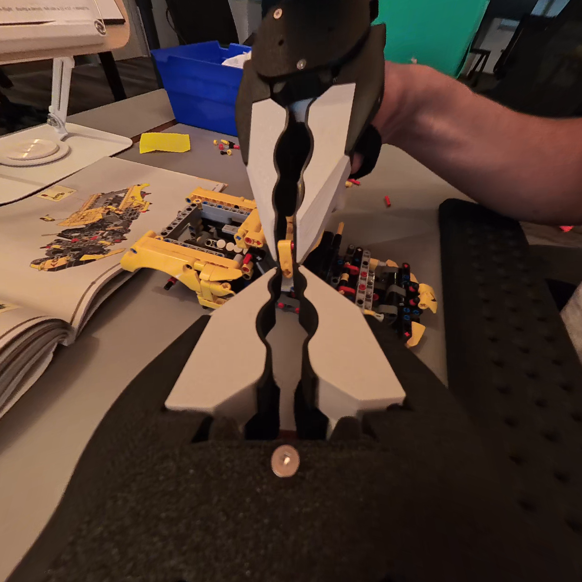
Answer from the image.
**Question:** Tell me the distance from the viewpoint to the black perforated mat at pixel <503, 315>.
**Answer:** about 21.5 centimeters

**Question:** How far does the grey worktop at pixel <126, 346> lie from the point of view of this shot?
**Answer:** about 18.9 centimeters

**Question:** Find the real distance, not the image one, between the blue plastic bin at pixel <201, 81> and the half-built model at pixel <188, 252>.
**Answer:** about 39.0 centimeters

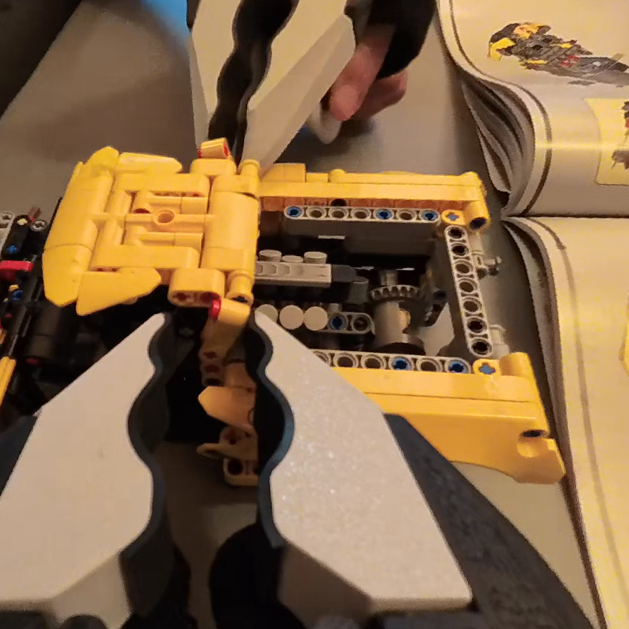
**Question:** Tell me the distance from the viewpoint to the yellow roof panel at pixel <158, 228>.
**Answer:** about 14.2 centimeters

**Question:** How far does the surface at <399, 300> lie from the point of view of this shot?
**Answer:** about 18.6 centimeters

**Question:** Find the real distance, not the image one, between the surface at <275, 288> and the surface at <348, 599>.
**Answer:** about 11.9 centimeters

